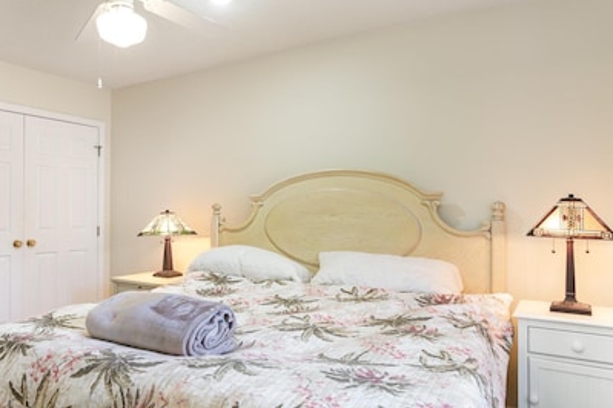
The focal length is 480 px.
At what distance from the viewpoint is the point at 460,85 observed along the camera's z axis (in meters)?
3.07

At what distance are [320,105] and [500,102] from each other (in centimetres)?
113

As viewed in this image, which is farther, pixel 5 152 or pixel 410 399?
pixel 5 152

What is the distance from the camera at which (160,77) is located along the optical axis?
13.6 feet

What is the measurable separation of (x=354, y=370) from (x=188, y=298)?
2.14 feet

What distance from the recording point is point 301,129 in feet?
11.6

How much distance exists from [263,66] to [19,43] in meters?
1.76

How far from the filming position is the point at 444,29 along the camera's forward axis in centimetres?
310

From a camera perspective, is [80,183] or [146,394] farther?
[80,183]

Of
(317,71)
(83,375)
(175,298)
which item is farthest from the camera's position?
(317,71)

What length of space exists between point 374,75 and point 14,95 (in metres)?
2.82

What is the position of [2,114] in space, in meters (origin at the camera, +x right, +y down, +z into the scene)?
(-2.42, -0.72, 3.58)

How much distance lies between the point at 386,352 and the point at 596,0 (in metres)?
2.30

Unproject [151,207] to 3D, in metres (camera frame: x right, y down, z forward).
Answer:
(-1.41, 0.03, 4.23)

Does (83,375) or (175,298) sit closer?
(83,375)

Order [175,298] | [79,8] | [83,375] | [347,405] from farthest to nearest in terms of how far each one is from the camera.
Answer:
[79,8] → [175,298] → [83,375] → [347,405]

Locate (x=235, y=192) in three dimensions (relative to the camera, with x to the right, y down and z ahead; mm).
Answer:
(-572, -91, 3803)

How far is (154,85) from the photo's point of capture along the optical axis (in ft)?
13.9

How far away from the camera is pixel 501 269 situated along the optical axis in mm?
2849

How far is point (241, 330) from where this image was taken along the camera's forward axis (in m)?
1.88

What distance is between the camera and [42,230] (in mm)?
3878

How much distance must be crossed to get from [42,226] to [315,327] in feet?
9.87

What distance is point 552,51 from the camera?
2.85 metres
